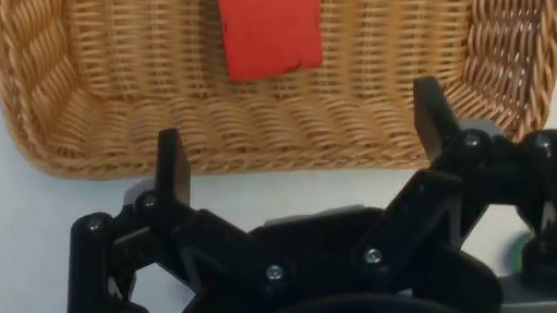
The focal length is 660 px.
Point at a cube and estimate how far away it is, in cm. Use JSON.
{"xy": [268, 16], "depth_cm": 33.7}
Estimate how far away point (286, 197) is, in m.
0.457
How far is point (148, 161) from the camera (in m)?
0.367
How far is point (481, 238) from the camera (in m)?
0.480
